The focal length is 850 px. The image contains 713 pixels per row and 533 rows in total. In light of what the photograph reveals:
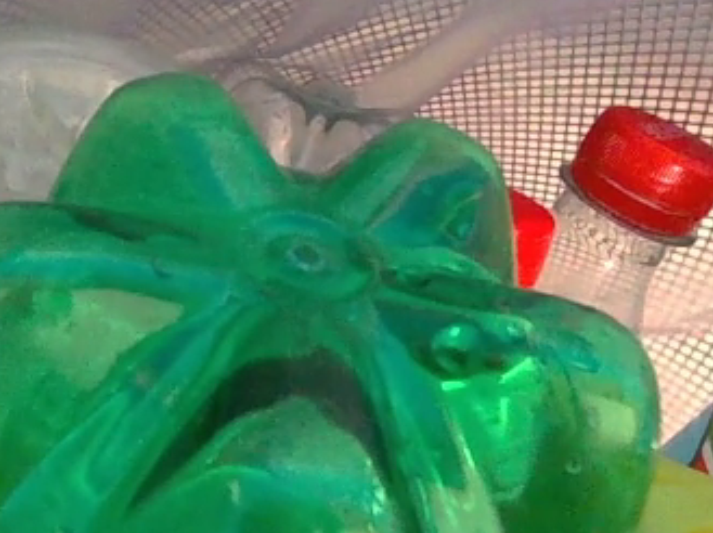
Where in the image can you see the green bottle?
[284,393]

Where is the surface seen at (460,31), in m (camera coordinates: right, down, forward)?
(0.023, -0.052, 0.185)

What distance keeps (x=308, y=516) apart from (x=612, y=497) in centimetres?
2.6

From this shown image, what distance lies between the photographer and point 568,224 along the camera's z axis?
18.7cm

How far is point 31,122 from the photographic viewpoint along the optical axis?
11.8 centimetres

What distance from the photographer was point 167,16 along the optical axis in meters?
0.167

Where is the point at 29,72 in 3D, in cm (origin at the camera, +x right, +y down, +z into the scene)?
(-5.0, -3.0, 12.2)

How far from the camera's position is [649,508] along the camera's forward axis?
78 mm

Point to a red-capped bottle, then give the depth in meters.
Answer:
(642, 187), 0.176 meters

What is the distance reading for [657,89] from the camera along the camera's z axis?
0.186 meters

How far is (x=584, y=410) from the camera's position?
2.61 inches

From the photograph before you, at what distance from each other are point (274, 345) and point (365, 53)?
138mm

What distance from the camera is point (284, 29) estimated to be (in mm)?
180

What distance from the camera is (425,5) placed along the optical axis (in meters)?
0.178
